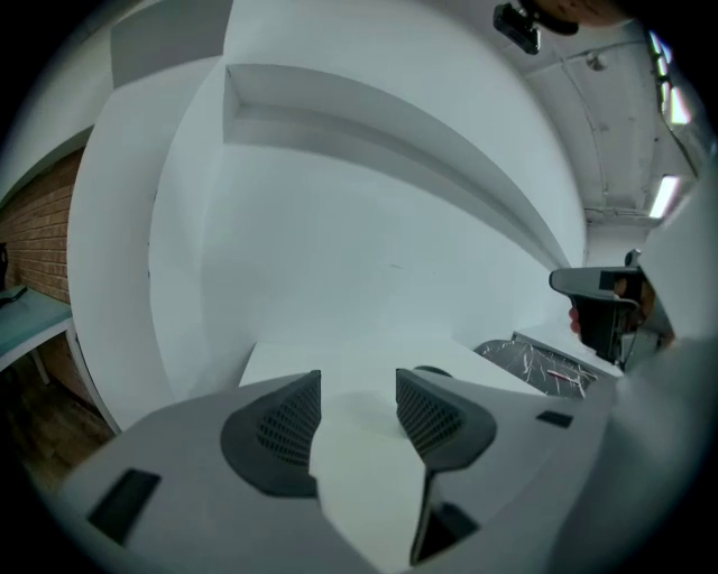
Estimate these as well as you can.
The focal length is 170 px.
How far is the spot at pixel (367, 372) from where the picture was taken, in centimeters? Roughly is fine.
43 cm
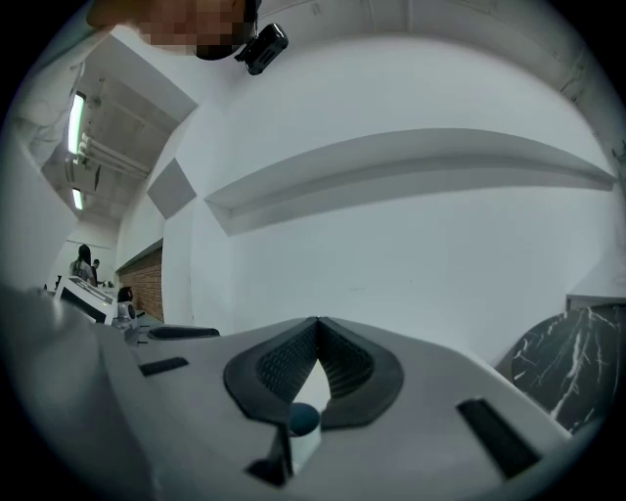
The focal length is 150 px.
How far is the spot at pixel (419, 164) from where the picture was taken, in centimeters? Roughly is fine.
45 cm
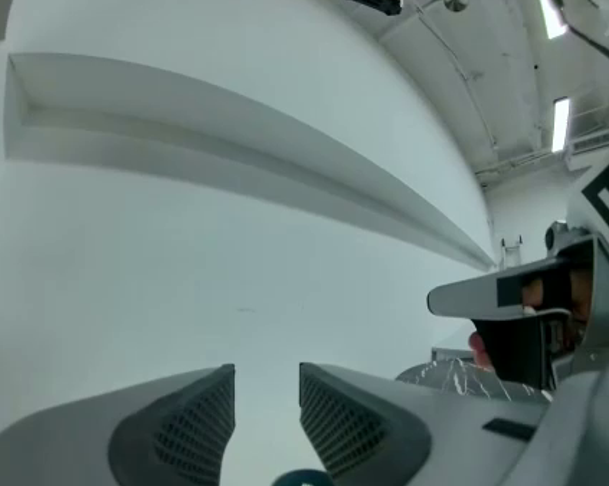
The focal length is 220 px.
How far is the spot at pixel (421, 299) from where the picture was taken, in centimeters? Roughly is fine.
111 cm
